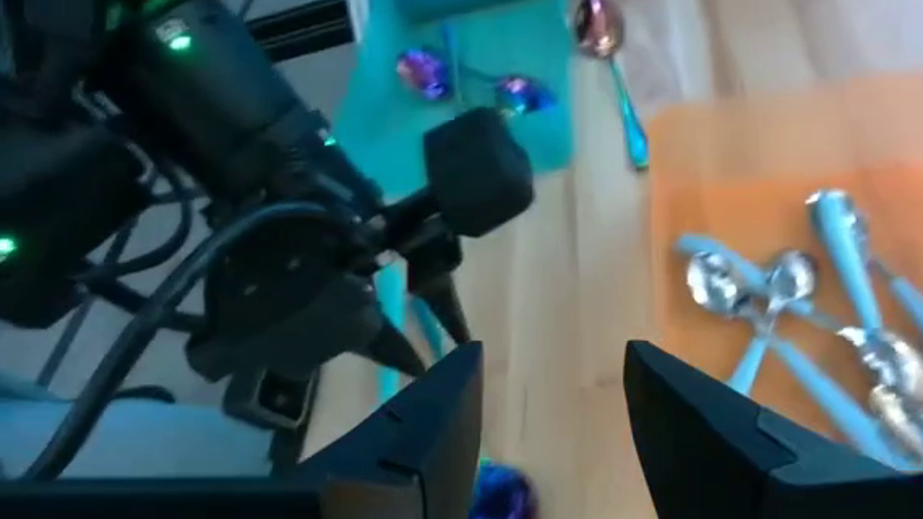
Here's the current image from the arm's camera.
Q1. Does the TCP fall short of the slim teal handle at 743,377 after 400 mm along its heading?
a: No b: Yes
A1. a

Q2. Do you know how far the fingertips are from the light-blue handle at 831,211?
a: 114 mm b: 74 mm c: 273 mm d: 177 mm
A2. c

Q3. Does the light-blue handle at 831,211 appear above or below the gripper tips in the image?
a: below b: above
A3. b

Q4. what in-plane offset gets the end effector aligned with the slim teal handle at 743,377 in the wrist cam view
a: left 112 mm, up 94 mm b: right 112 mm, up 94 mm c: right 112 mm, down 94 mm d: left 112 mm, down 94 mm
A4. c

